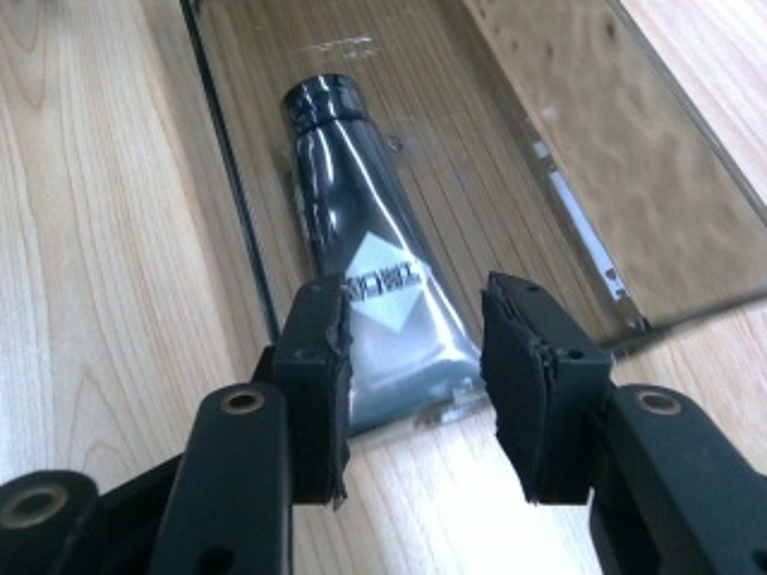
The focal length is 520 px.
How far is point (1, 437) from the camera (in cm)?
19.6
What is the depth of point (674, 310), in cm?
20.2
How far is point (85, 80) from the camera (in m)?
0.262
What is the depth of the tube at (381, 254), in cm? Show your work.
True size ≈ 14.4 cm
Edge pixels: (339, 76), (421, 421)
Size in the image = √((421 − 339)² + (421 − 76)²) = 355 px
Distance from the camera = focal length × true size / size in the image = 520 × 14.4 / 355 = 21.1 cm
